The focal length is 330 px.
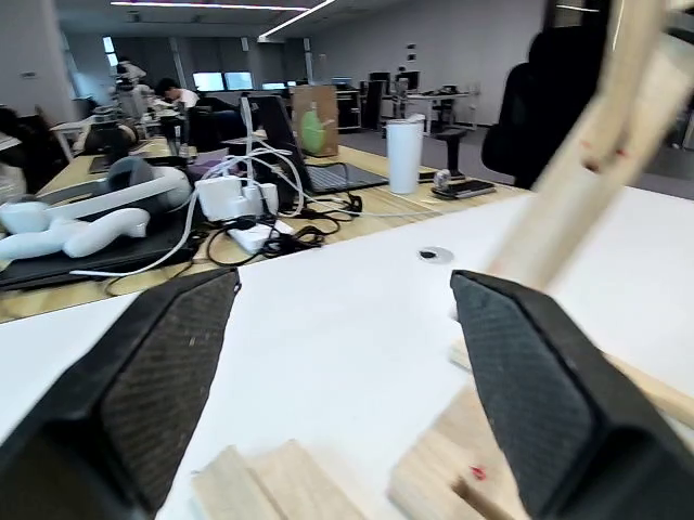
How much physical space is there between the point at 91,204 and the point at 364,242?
0.488 meters

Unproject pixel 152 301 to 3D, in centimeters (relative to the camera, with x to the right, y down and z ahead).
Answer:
(-4.0, 0.7, 6.9)

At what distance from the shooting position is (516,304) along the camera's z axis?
0.219 ft

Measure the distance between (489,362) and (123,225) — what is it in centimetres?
66.5

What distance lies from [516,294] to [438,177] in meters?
0.860

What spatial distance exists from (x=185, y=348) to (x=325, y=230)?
615mm

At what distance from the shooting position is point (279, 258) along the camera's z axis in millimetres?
560

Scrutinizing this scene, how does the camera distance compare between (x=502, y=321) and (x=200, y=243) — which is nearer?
(x=502, y=321)

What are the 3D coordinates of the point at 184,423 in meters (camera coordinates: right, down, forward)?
(-0.034, 0.033, 0.071)

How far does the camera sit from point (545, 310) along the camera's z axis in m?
0.064

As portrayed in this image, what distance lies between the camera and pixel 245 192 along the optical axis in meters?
0.635

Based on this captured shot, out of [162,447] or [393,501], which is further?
[393,501]

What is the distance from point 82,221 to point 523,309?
0.706 meters

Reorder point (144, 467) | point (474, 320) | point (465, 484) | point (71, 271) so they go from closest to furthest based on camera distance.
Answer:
point (144, 467)
point (474, 320)
point (465, 484)
point (71, 271)

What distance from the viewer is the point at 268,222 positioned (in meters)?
0.647

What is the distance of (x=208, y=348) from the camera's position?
81 mm

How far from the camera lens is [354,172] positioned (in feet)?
3.574

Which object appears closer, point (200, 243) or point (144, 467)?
point (144, 467)

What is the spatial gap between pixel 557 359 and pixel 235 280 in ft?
0.270

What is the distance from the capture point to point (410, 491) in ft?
0.668

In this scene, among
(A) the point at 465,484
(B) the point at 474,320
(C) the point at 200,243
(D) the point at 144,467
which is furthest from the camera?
(C) the point at 200,243

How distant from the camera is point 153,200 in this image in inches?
25.11

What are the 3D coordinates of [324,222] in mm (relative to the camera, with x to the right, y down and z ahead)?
(-44, -100, 715)
